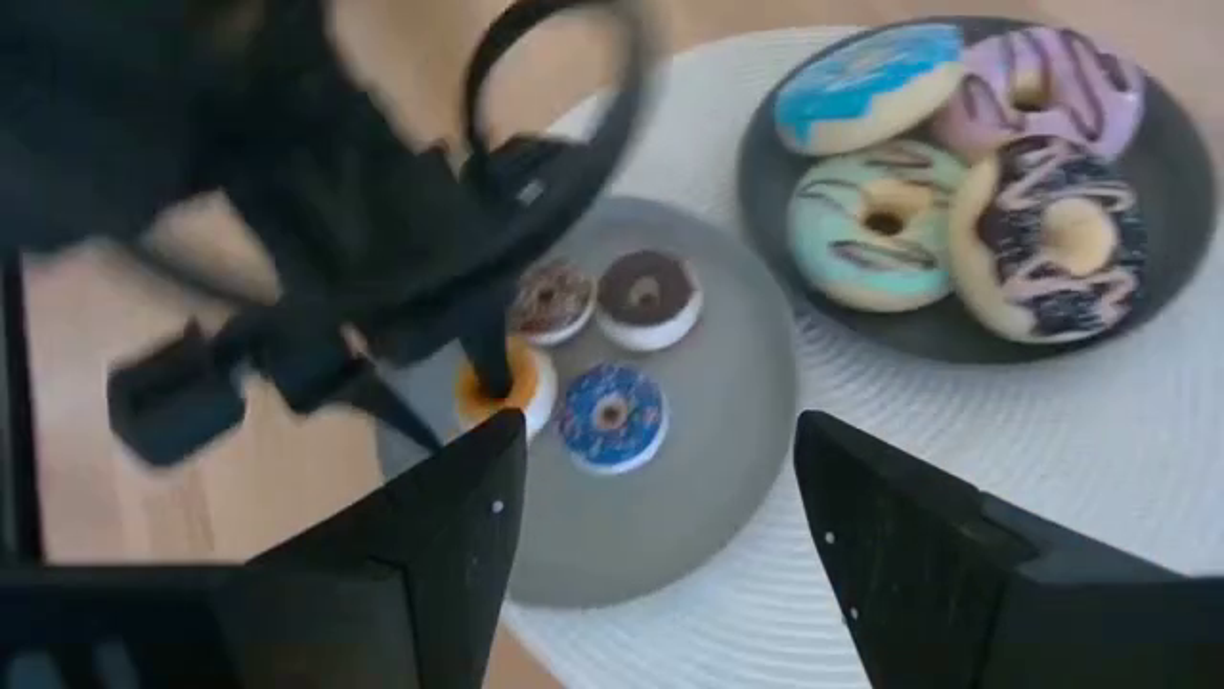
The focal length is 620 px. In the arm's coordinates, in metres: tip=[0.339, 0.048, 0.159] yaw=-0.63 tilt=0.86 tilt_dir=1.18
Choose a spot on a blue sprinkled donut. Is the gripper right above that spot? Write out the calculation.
Blue sprinkled donut: at (614, 414)
Going straight down, the gripper lands at: (743, 568)
Gap right in the image ≈ -0.048 m
Gap up in the image ≈ 0.062 m
Image right, in the arm's axes = (cos(yaw), sin(yaw)) = (cos(-0.63), sin(-0.63)) = (0.808, -0.589)
Image up, in the arm's axes = (-sin(yaw), cos(yaw)) = (0.589, 0.808)
Move = gap right * image right + gap up * image up = -0.048 * (0.808, -0.589) + 0.062 * (0.589, 0.808) = (-0.002, 0.078) m
Target = tip + move = (0.339, 0.048) + (-0.002, 0.078) = (0.337, 0.126) m
Length of the move = sqrt((-0.002)^2 + 0.078^2) = 0.078 m
Lined up (within 0.02 m)? 0.078 >= 0.02, so no
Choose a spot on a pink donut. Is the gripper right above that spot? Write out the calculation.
Pink donut: at (1047, 87)
Going straight down, the gripper lands at: (743, 568)
Gap right in the image ≈ 0.157 m
Gap up in the image ≈ 0.202 m
Image right, in the arm's axes = (cos(yaw), sin(yaw)) = (cos(-0.63), sin(-0.63)) = (0.808, -0.589)
Image up, in the arm's axes = (-sin(yaw), cos(yaw)) = (0.589, 0.808)
Move = gap right * image right + gap up * image up = 0.157 * (0.808, -0.589) + 0.202 * (0.589, 0.808) = (0.246, 0.071) m
Target = tip + move = (0.339, 0.048) + (0.246, 0.071) = (0.585, 0.119) m
Length of the move = sqrt(0.246^2 + 0.071^2) = 0.256 m
Lined up (within 0.02 m)? 0.256 >= 0.02, so no
